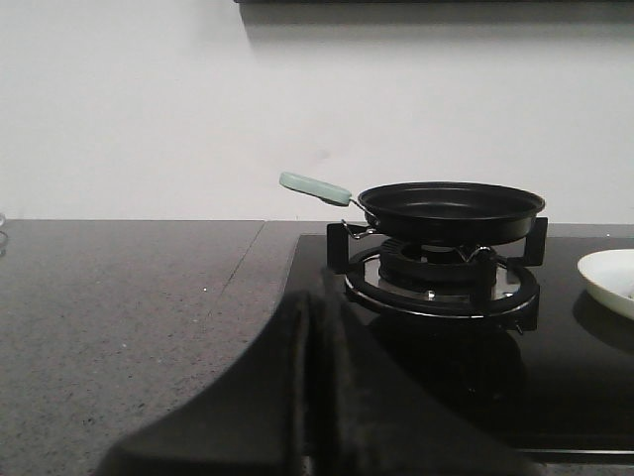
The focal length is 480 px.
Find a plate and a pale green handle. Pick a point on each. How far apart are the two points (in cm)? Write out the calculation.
Plate: at (606, 272), depth ≈ 46.9 cm
Pale green handle: at (335, 195), depth ≈ 41.2 cm
Offset in the image plane ≈ 27.1 cm
Depth offset = 46.9 − 41.2 = 5.7 cm
Distance = √(offset in the image plane² + depth offset²) = √(27.1² + 5.7²) = 27.7 cm
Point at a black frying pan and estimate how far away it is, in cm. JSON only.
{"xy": [487, 218], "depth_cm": 37.9}
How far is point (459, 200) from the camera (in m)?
0.519
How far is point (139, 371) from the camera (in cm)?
33.3
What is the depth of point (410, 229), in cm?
39.6
